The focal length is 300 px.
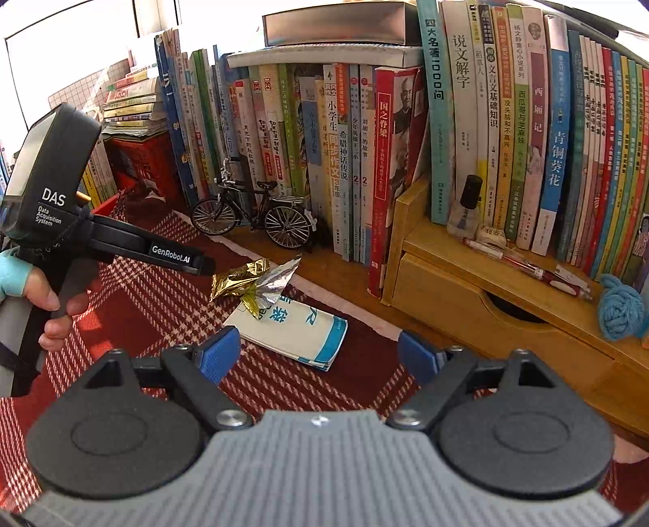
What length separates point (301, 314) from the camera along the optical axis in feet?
0.999

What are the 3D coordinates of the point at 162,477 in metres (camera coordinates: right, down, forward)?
(-0.026, 0.036, 0.035)

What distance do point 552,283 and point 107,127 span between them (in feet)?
2.460

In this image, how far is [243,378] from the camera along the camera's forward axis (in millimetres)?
259

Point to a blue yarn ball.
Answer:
[623, 307]

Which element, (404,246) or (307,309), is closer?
(404,246)

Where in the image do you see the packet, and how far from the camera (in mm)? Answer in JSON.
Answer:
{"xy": [295, 328], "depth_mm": 292}

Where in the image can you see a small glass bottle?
(466, 206)

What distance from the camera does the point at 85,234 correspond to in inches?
5.45

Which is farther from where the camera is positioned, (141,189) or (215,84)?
(141,189)

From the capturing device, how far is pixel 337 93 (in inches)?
9.61

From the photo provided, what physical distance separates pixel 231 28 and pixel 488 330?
486 mm

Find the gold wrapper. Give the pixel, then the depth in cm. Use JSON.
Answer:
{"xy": [243, 279], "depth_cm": 32.5}

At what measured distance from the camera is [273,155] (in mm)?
341

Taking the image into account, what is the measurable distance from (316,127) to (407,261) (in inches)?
6.92

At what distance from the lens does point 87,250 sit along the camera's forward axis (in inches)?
5.86

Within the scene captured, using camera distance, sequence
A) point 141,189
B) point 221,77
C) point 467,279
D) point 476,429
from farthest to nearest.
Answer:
point 141,189
point 221,77
point 467,279
point 476,429

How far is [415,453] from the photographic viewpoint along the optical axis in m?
0.044

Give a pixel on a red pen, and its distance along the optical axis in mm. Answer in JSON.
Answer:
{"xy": [527, 267], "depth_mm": 221}

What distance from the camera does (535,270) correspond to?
216 millimetres

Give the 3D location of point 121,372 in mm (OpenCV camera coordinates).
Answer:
(-55, 32, 66)

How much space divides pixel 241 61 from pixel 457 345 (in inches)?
14.63
